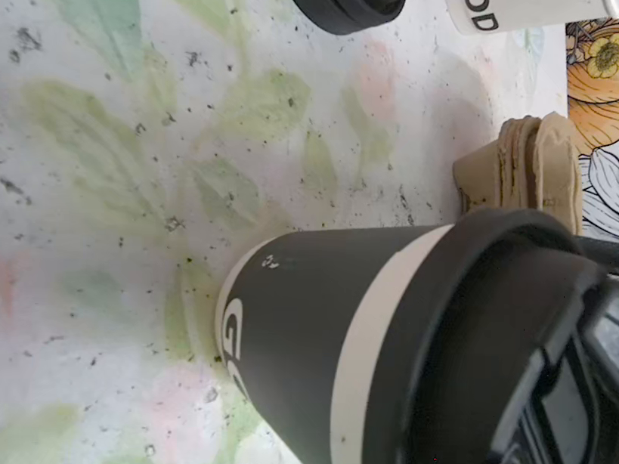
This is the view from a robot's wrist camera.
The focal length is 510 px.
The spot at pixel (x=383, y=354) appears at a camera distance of 10.1 cm.
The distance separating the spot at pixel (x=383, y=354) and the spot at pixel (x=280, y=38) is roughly 16.5 cm.
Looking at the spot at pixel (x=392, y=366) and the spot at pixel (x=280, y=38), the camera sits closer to the spot at pixel (x=392, y=366).
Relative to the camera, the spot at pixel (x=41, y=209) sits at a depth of 15.4 cm.
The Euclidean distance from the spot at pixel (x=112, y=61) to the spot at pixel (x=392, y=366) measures 13.0 cm.
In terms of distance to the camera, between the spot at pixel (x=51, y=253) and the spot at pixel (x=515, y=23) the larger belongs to the spot at pixel (x=515, y=23).
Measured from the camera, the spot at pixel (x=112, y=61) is 17.0 cm away.
